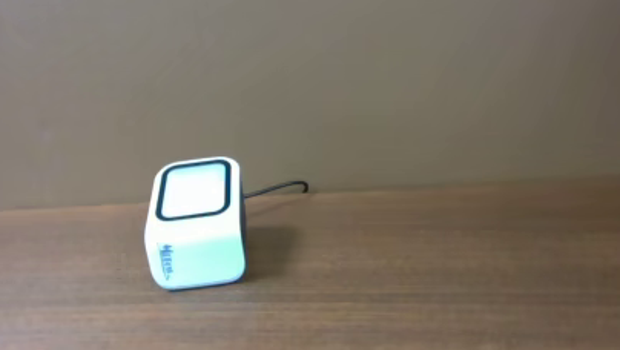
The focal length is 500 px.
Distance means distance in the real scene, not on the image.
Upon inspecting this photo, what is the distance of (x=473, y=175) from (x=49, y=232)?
0.531 m

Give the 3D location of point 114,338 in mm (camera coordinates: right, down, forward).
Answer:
(-164, 137, 409)

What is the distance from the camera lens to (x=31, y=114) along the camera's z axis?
656mm

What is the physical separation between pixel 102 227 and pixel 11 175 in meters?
0.189

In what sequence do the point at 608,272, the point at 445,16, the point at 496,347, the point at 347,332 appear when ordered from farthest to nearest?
the point at 445,16, the point at 608,272, the point at 347,332, the point at 496,347

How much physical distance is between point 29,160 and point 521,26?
25.14 inches

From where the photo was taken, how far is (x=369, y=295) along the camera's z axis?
1.386 feet

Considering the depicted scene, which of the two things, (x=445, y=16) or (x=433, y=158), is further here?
(x=433, y=158)

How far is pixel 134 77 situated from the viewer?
0.617 meters

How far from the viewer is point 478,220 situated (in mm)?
521

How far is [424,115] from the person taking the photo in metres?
0.585

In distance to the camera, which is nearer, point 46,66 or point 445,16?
point 445,16

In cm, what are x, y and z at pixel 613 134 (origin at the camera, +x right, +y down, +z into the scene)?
(34.6, -4.6, 56.4)

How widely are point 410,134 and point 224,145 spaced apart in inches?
9.10

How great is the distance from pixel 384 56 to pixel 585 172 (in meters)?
0.278

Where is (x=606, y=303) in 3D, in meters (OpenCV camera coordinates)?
(0.231, 0.100, 0.375)

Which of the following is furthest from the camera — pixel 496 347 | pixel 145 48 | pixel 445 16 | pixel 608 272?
pixel 145 48

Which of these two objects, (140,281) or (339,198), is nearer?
(140,281)

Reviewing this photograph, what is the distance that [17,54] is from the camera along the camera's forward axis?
625mm

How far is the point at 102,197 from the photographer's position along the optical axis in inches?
27.25

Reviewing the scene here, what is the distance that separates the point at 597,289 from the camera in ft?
1.285

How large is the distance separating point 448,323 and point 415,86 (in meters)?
0.292

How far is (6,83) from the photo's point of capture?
2.110 ft
